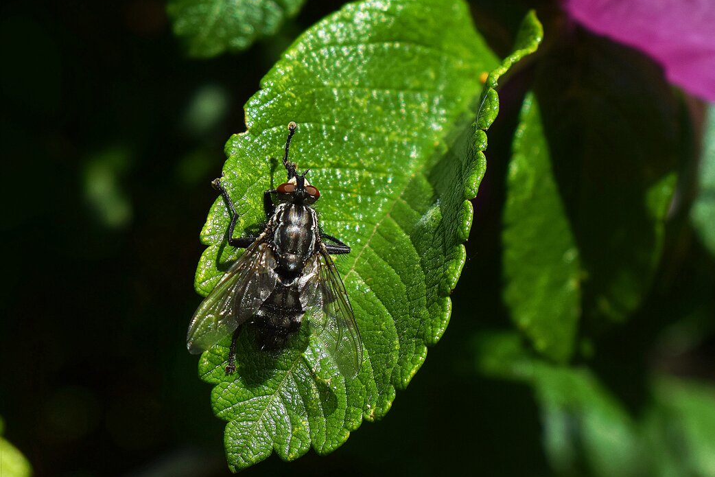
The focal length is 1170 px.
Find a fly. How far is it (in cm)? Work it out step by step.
Location: (280, 281)
Edge pixels: (276, 350), (293, 122)
Size in pixels = sqrt((293 - 276)**2 + (350 - 122)**2) = 229 px
True size ~ 1.5 cm
Depth = focal length * true size / size in pixels = 1170 * 1.5 / 229 = 7.7 cm
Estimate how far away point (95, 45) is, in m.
0.104
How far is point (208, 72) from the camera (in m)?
0.104
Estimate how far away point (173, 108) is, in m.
0.104
